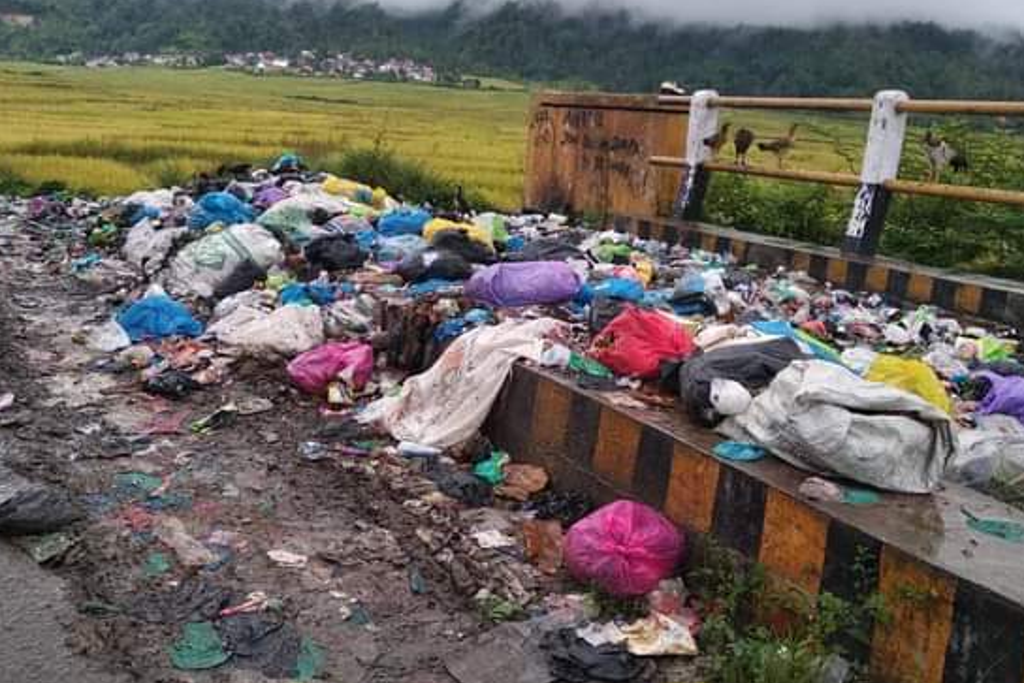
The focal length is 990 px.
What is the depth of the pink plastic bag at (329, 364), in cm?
467.6
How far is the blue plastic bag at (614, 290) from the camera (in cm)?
468.8
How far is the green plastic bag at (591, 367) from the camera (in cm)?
378.0
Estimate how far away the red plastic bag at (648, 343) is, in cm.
372.7
